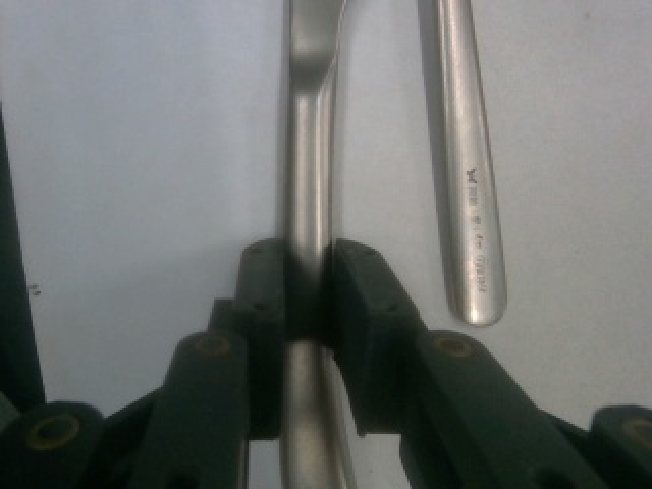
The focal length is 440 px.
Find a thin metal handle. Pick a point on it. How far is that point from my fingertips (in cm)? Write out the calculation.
Where the fingertips would meet: at (303, 270), depth ≈ 11.2 cm
Thin metal handle: at (473, 219), depth ≈ 10.9 cm
Ahead = object depth - fingertip depth = 10.9 - 11.2 = -0.3 cm
Right of the fingertips ≈ 4.2 cm
Down from the fingertips ≈ -1.3 cm
Distance = sqrt(ahead^2 + right^2 + down^2) = sqrt((-0.3)^2 + 4.2^2 + (-1.3)^2) = 4.4 cm
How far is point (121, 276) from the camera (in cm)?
10.9
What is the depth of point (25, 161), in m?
0.11
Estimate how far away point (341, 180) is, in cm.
10.5
